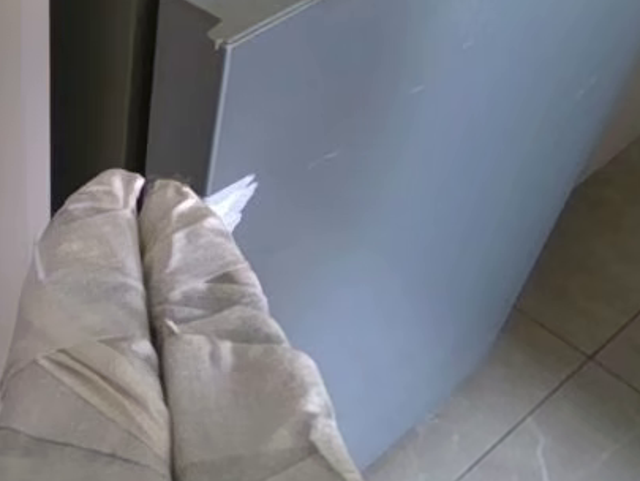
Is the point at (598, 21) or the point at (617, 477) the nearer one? the point at (598, 21)
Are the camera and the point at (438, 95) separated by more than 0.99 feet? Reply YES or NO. YES
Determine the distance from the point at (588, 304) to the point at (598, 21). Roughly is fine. 2 feet
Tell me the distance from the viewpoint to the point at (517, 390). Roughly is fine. 5 feet
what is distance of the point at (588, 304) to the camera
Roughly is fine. 5 feet
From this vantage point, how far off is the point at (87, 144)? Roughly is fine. 2 feet
